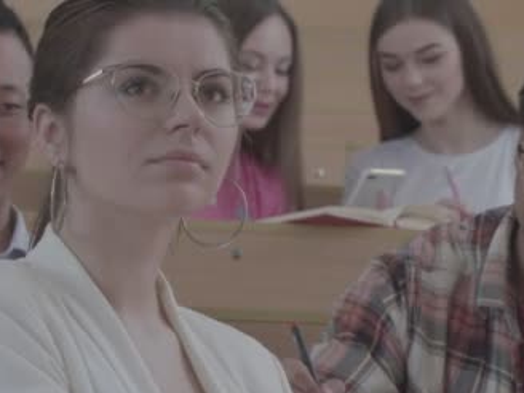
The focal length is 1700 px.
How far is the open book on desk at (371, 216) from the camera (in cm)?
295.0
